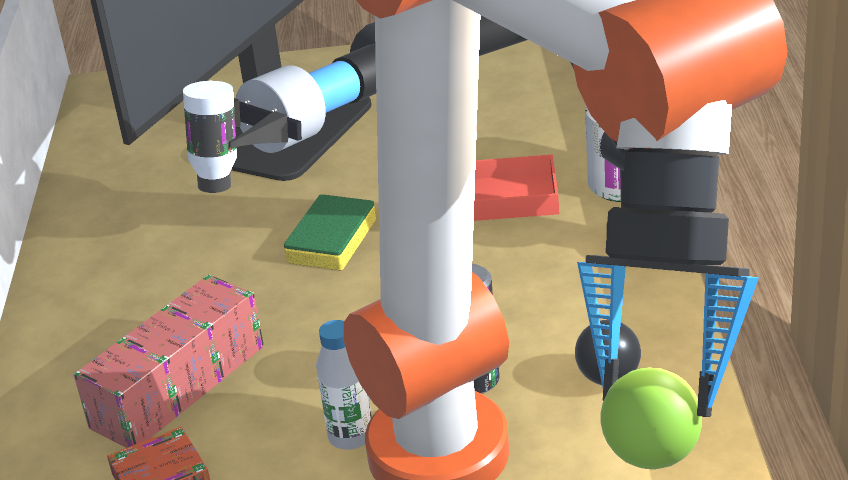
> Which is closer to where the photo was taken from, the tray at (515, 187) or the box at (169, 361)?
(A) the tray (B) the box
B
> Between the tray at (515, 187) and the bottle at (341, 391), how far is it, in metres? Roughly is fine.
0.5 m
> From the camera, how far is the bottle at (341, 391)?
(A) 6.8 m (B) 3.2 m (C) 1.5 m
C
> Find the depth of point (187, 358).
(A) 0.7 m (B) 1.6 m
B
